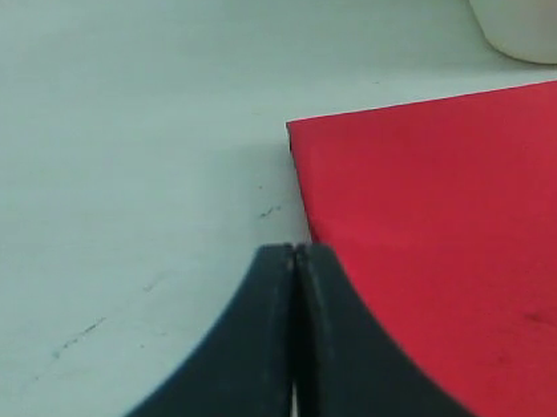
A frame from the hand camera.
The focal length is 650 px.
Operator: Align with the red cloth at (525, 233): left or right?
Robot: Right.
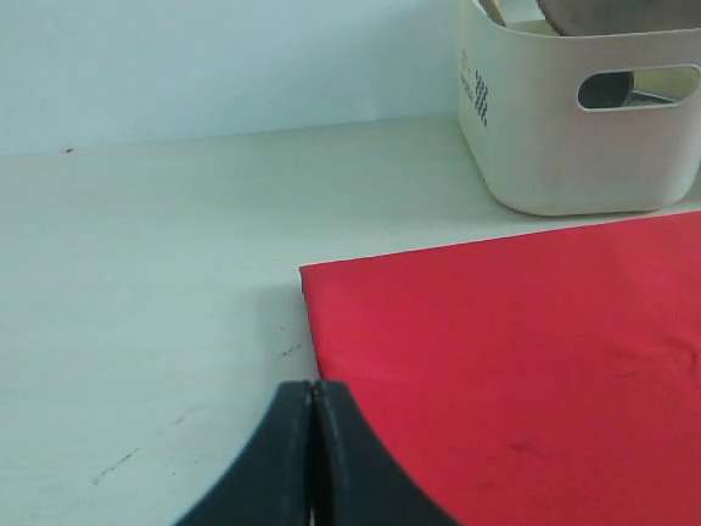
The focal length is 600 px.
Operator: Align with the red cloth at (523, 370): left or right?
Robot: Right.
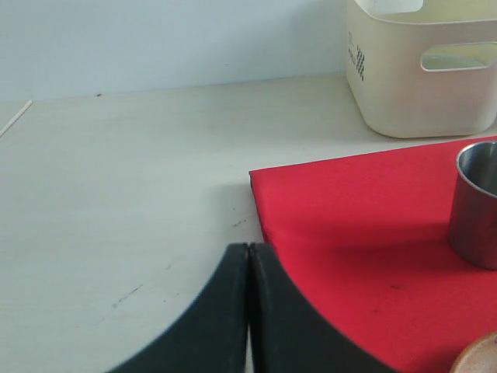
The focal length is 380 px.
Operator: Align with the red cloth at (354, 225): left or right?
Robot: Right.
